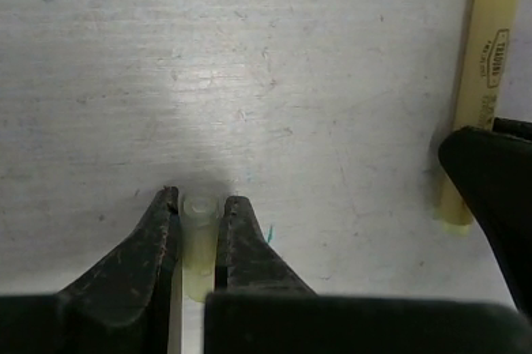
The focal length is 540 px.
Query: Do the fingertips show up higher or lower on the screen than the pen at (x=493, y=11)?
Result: Lower.
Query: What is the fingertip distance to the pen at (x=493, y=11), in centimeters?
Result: About 9.6 cm.
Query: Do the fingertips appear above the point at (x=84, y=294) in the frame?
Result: Yes.
